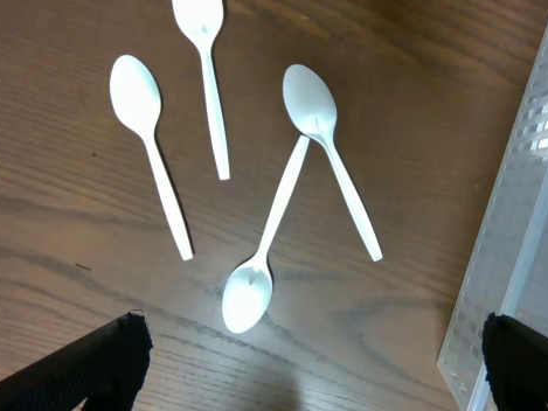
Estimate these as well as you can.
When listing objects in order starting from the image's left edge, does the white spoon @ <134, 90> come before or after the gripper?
Before
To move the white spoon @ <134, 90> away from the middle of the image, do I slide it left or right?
Left
